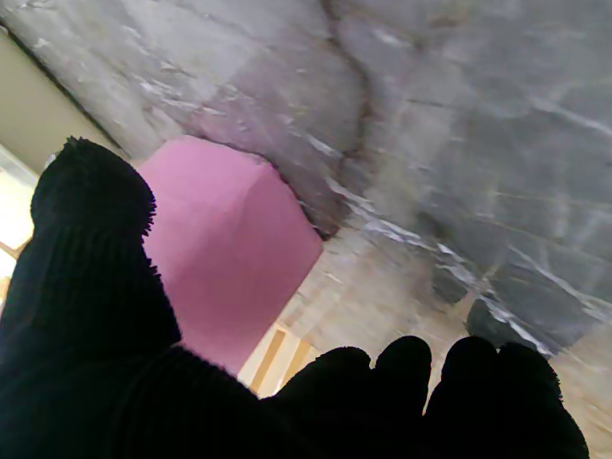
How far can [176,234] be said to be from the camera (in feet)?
0.448

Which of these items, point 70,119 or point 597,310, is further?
point 70,119

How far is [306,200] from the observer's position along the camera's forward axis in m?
0.159

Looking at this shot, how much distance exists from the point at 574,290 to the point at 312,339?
354 mm

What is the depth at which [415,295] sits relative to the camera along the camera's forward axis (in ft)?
0.568

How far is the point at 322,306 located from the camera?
29.2cm

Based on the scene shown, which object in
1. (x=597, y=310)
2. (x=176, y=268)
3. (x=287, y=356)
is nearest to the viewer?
(x=597, y=310)

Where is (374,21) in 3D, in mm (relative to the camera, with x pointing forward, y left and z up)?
(75, -12, 37)

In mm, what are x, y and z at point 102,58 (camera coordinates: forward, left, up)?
(171, 75, 64)

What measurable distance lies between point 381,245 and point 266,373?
0.353m

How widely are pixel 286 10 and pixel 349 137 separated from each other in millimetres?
34

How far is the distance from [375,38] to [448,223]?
5.5cm

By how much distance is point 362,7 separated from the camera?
7.5cm

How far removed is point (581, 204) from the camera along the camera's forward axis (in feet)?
0.259

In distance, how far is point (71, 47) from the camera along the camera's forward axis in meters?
0.182

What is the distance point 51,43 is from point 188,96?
8.6 centimetres

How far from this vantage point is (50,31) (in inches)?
7.21

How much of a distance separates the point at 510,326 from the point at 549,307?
0.094 ft

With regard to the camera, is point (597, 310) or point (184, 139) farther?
point (184, 139)

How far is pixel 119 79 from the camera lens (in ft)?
0.588

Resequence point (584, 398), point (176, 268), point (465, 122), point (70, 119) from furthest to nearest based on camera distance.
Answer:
point (70, 119) → point (584, 398) → point (176, 268) → point (465, 122)

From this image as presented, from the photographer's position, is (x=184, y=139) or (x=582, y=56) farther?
(x=184, y=139)

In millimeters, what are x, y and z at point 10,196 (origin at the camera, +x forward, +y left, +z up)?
(661, 412, 48)
